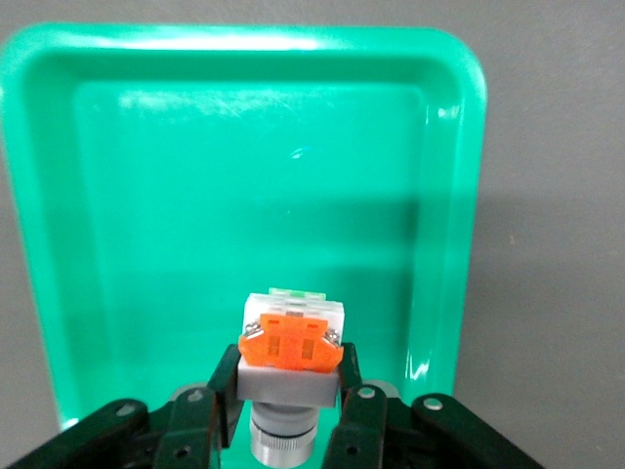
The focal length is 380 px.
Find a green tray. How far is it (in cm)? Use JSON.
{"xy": [198, 166], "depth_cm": 23.9}
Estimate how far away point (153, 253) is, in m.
0.253
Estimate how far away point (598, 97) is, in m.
0.231
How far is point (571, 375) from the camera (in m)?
0.284
